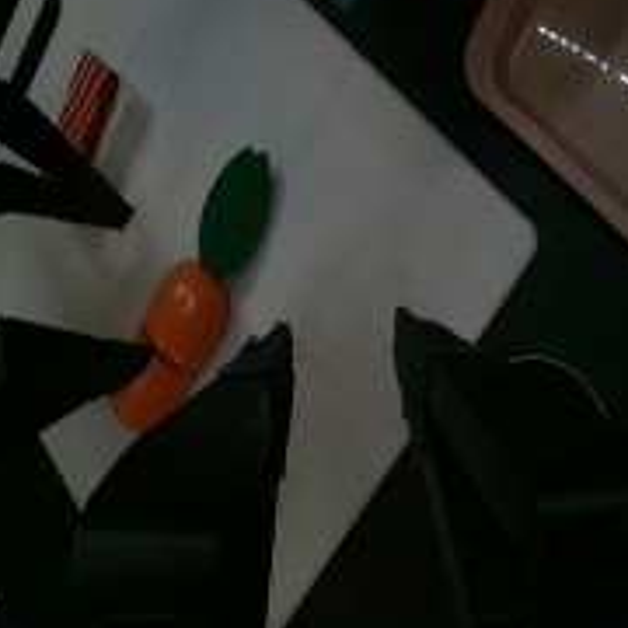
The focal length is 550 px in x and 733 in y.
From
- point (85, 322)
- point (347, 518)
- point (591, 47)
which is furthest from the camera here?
point (85, 322)

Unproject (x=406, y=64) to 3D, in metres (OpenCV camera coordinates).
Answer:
(0.048, -0.097, 0.280)

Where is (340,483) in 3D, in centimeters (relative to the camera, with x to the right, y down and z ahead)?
(1.3, 6.5, 28.5)

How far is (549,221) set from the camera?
0.248 meters

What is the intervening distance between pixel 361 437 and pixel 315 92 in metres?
0.141

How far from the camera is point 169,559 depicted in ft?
0.236

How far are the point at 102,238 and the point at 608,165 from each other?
297 millimetres

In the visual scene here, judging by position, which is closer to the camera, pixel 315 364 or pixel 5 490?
pixel 315 364

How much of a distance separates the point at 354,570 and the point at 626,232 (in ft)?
0.574

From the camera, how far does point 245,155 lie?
0.295 metres

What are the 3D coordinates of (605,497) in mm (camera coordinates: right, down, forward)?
(39, 18, 73)

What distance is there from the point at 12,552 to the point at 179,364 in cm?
20.7

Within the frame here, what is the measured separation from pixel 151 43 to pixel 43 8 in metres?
0.113

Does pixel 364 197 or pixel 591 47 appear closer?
pixel 591 47

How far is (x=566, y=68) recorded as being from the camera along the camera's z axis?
24.6 centimetres

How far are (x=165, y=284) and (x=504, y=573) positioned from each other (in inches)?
8.93

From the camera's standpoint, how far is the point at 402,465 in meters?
0.274

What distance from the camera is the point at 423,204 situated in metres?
0.271

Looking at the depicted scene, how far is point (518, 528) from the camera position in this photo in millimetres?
79

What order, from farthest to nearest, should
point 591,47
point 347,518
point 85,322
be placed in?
1. point 85,322
2. point 347,518
3. point 591,47

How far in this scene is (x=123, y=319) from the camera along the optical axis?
35.1 centimetres

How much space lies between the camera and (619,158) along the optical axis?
0.774ft

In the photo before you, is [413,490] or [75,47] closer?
[413,490]
